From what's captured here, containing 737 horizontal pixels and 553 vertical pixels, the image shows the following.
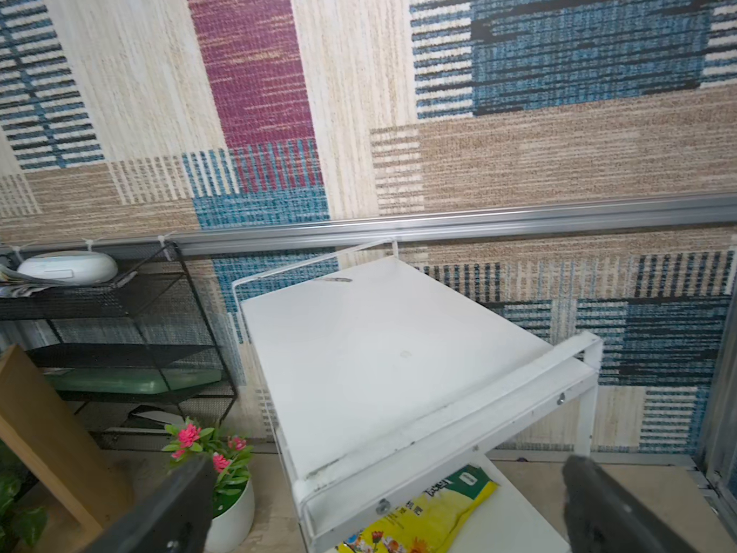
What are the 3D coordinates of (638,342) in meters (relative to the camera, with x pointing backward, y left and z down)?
(-0.528, -0.411, 0.092)

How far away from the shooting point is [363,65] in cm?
45.8

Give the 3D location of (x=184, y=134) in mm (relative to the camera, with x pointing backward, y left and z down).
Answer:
(-540, 263, -192)

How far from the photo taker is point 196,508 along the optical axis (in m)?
0.090

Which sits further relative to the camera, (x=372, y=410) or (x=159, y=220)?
(x=159, y=220)

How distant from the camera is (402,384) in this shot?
259mm

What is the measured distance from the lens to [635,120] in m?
0.423

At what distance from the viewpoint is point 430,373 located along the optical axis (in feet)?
0.867

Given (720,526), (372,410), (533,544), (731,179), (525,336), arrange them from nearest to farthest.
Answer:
(372,410), (525,336), (533,544), (731,179), (720,526)

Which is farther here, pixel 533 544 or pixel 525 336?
pixel 533 544

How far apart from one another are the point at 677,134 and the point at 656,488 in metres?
0.466

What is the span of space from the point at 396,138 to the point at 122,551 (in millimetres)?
479

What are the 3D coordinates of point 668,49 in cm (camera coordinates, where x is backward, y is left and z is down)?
(-39.0, -34.1, -24.0)

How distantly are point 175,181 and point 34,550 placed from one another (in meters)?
0.493

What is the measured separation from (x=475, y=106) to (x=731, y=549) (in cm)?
61.3

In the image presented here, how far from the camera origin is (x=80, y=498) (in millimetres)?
496

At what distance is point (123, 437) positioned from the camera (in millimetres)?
652

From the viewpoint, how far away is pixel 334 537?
0.179m

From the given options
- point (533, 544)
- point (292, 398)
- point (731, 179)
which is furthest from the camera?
point (731, 179)

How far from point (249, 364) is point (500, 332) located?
0.528 m

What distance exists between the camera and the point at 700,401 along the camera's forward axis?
21.20 inches

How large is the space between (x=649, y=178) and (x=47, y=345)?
978 millimetres

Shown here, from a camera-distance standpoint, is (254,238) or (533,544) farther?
(254,238)
